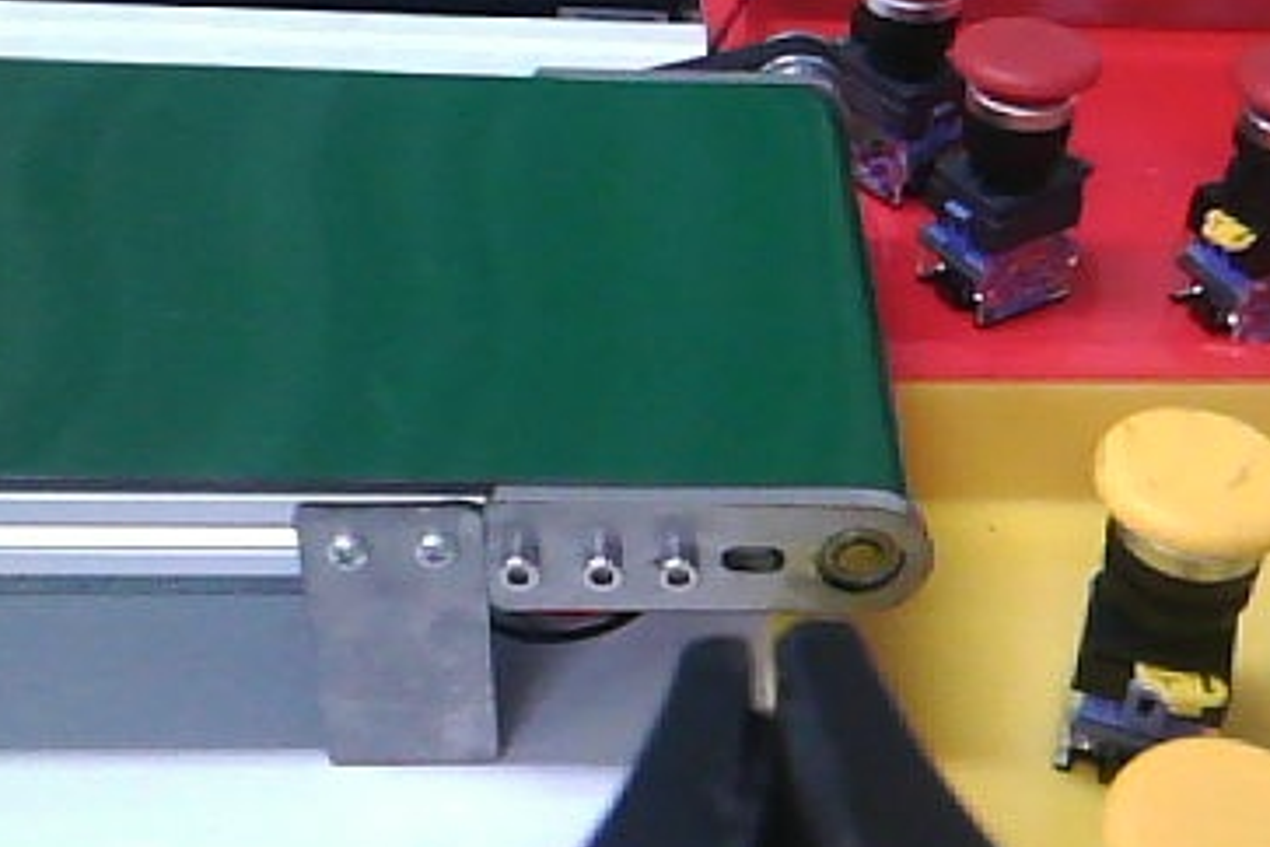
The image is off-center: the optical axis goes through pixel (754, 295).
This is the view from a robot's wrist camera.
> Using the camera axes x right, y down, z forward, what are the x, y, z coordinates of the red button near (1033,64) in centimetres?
6.9, -5.8, 43.0
